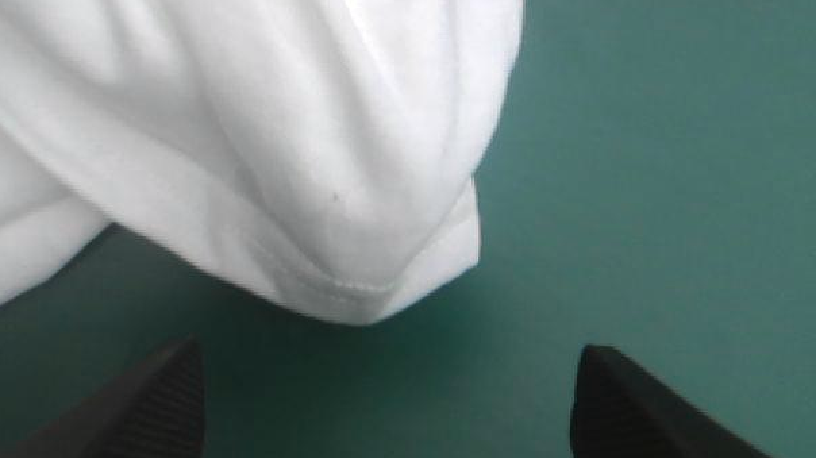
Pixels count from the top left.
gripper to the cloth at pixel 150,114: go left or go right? left
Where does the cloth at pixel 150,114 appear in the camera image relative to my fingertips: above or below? above
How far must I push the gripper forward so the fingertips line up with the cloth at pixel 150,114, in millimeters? about 49 mm
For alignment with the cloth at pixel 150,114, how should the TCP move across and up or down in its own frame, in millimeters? 55 mm to the left, then 41 mm up
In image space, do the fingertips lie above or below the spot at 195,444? above
